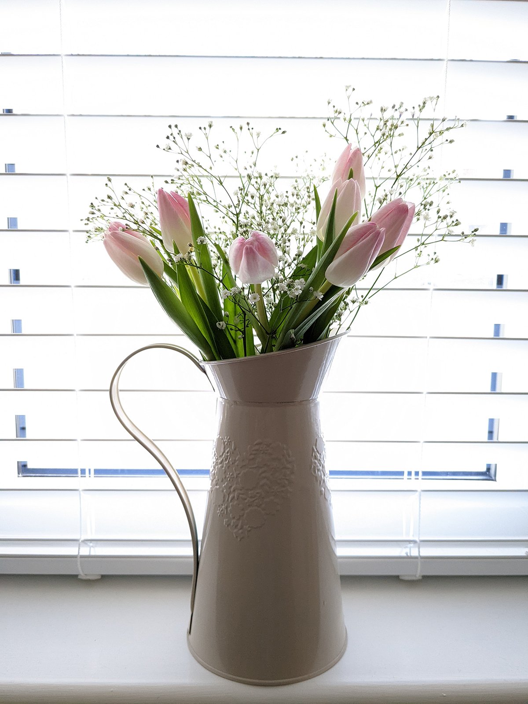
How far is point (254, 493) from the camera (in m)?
0.558
